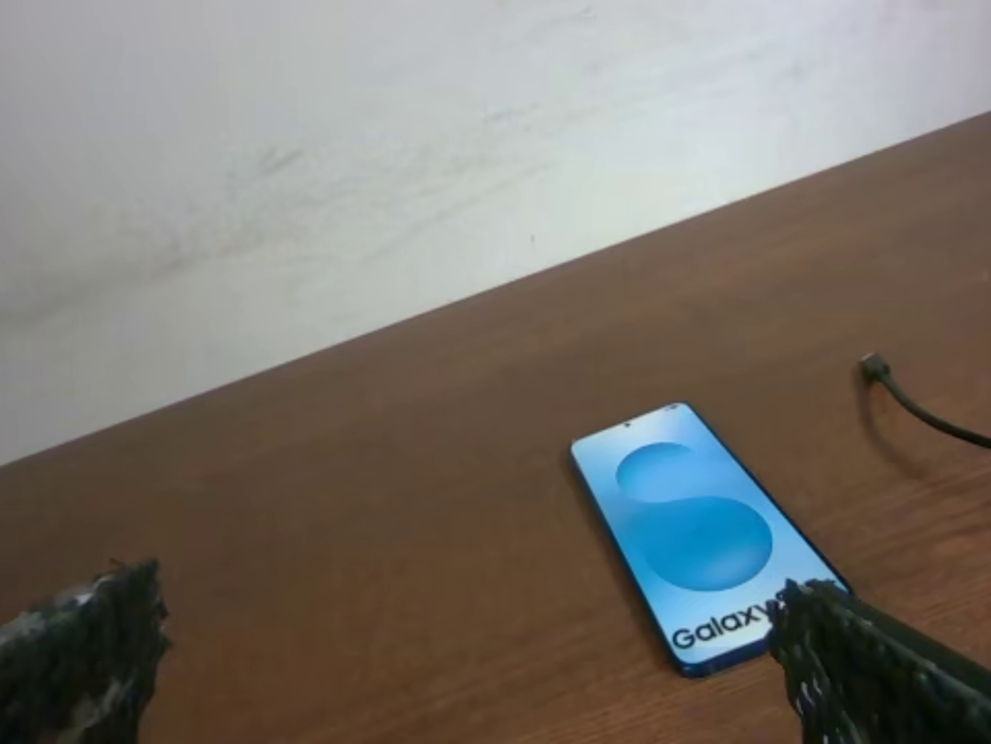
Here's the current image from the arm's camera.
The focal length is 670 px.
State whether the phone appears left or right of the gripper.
Right
